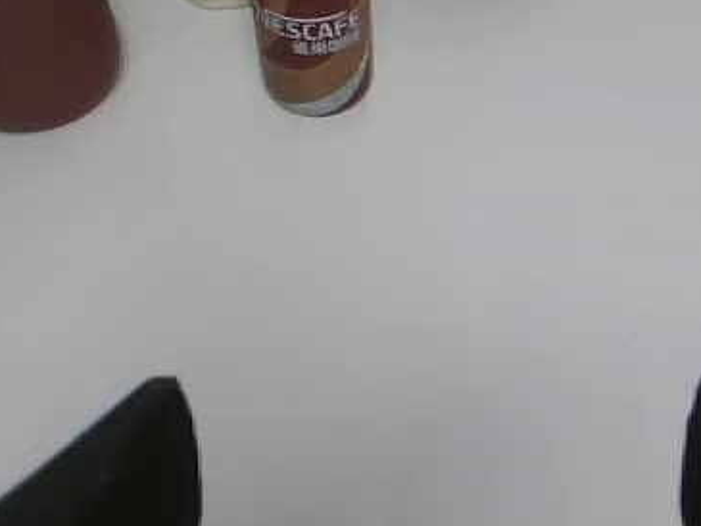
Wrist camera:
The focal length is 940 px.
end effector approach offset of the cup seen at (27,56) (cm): 32.3
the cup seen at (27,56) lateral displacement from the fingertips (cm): left: 18.0
